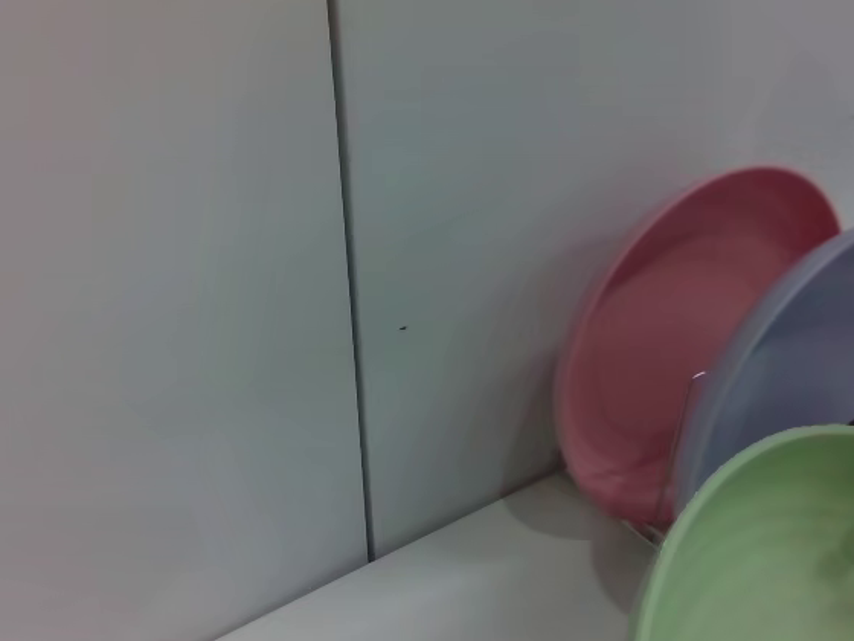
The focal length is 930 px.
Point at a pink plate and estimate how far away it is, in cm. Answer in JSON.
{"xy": [674, 330], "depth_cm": 49.6}
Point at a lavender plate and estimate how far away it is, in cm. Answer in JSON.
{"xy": [796, 362], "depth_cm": 43.6}
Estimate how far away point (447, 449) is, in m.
0.497
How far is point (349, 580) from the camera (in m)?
0.489
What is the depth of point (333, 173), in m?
0.383
